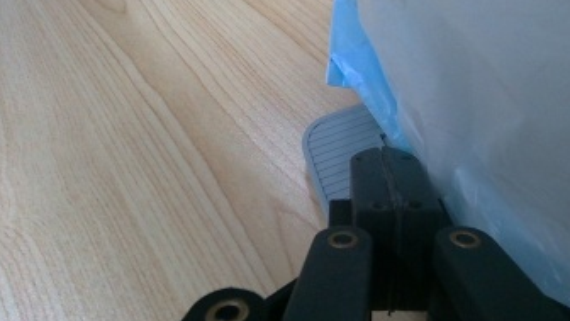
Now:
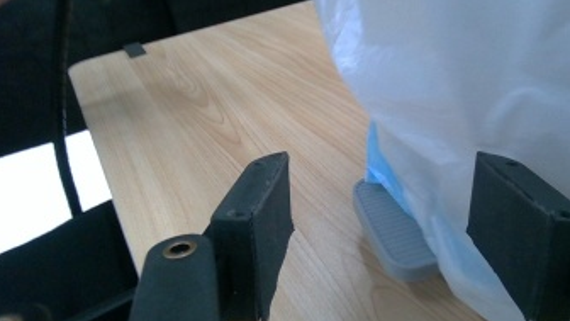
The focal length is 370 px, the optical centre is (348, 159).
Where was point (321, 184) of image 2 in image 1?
[252, 85]
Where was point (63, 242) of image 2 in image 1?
out of view
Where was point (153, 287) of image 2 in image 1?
on the gripper
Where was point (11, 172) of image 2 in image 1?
out of view
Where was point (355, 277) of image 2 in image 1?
[298, 251]
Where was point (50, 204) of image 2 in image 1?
out of view
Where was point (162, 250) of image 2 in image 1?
on the gripper
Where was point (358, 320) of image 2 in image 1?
out of view
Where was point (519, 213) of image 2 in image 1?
on the gripper
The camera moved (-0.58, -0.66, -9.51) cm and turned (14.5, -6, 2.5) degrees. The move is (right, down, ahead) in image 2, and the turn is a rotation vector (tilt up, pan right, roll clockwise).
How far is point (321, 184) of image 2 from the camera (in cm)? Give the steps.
In image 1: (252, 85)
Lens distortion: small
With the camera's turn undone = (252, 85) rotated by (-14.5, 6, -2.5) degrees = (293, 183)
Shift in x = 293 - 321 = -28 px
Pixels from centre = 293 - 348 = -55 px
Depth = (focal length × move right - pixels from centre × move ahead) / shift = (370 × (-0.58) - (-55) × (-9.51)) / (-28) = (-214.6 - 523.05) / (-28) = -737.65 / (-28) = 26.3 cm
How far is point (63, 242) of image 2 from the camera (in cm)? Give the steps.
In image 1: out of view, so can't triangulate
Depth by eye ≈ 30.9 cm
